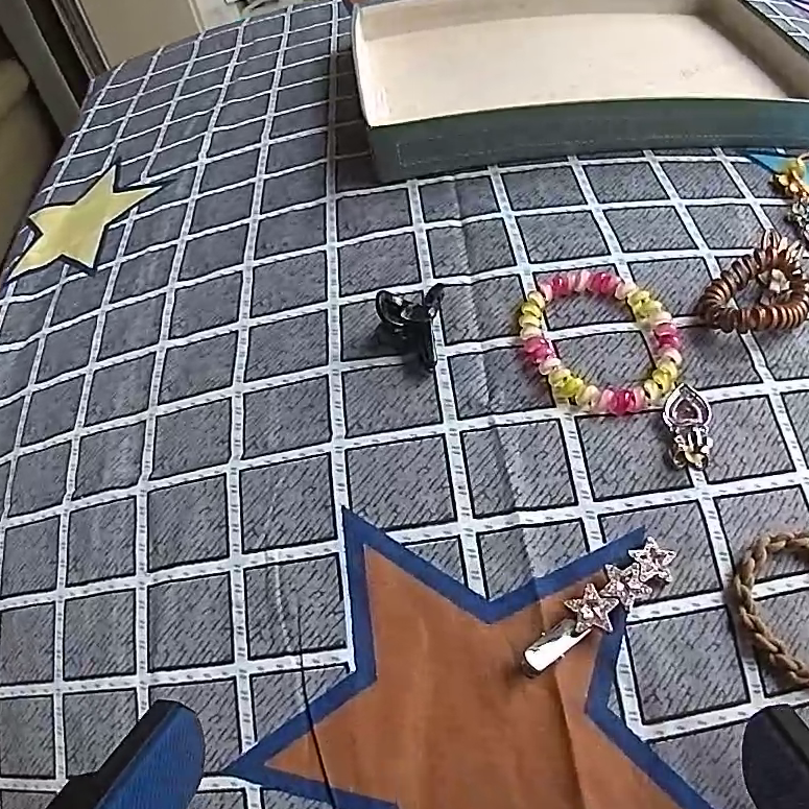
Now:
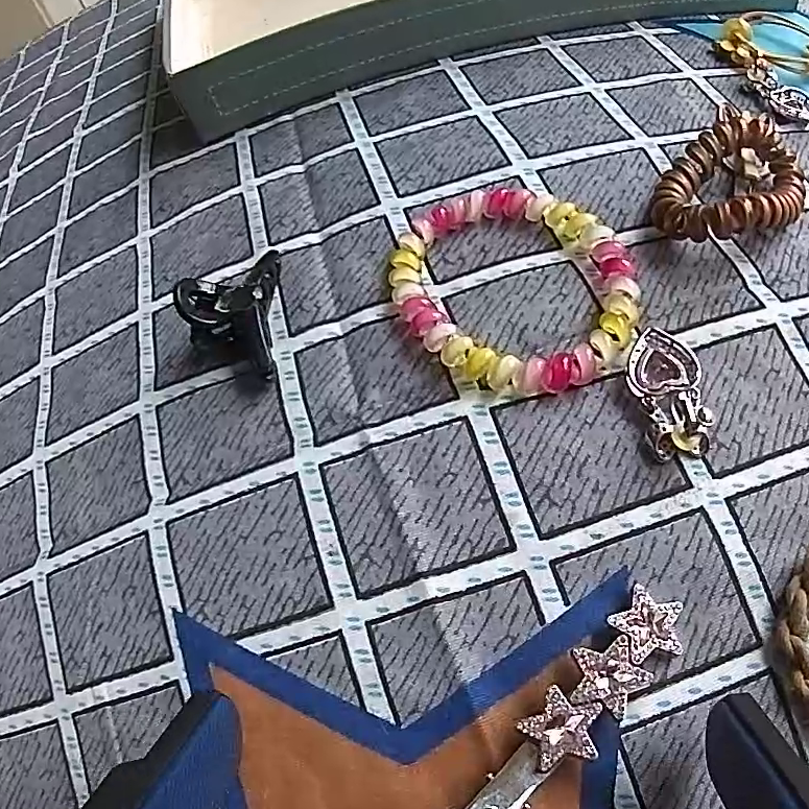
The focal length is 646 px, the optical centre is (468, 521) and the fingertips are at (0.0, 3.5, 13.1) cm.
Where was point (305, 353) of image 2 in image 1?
[455, 358]
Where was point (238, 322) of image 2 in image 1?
[414, 328]
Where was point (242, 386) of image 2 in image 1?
[409, 371]
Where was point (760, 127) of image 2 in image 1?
[787, 256]
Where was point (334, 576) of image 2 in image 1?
[460, 502]
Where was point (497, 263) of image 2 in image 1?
[591, 324]
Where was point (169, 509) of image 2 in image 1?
[348, 442]
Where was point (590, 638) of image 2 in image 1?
[616, 562]
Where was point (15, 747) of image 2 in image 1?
[184, 589]
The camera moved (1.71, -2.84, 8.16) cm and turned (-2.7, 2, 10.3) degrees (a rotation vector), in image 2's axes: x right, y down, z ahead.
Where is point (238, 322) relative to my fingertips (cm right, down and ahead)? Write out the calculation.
Same point in image 1: (414, 328)
Lens distortion: too large to triangulate
Estimated depth ≈ 15.5 cm
Right of the camera ≈ -6.0 cm
Down from the camera ≈ -5.2 cm
Offset = (right, down, depth) - fingertips = (-6.0, -5.2, 15.5) - (0.0, 3.5, 13.1) = (-6.0, -8.7, 2.4) cm
If I closed now, would that point be between the fingertips? no
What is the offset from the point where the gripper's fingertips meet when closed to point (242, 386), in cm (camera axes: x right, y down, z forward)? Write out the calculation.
Same point in image 1: (409, 371)
Lens distortion: too large to triangulate
Estimated depth ≈ 16.4 cm
Right of the camera ≈ -6.1 cm
Down from the camera ≈ -3.6 cm
Offset = (right, down, depth) - fingertips = (-6.1, -3.6, 16.4) - (0.0, 3.5, 13.1) = (-6.1, -7.1, 3.3) cm
If I closed now, would that point be between the fingertips? no
